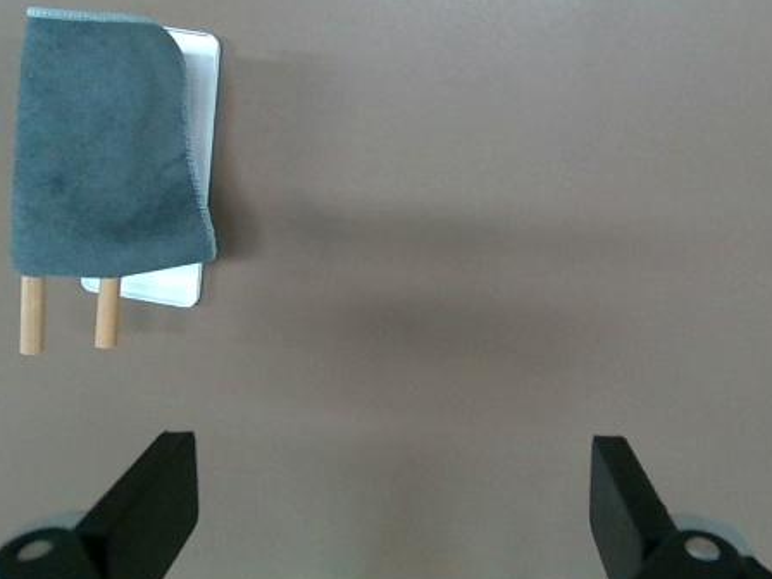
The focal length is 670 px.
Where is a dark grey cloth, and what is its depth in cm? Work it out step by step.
Position in the image: (111, 204)
Opposite edges: (113, 14), (113, 276)
Apparent size = 276 − 14 = 262 px
True size ≈ 18.1 cm
Depth = focal length × true size / apparent size = 670 × 18.1 / 262 = 46.3 cm
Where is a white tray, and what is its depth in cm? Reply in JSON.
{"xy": [171, 286], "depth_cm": 58.0}
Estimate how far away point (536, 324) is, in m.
0.58
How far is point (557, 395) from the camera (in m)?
0.59
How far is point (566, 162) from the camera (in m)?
0.55
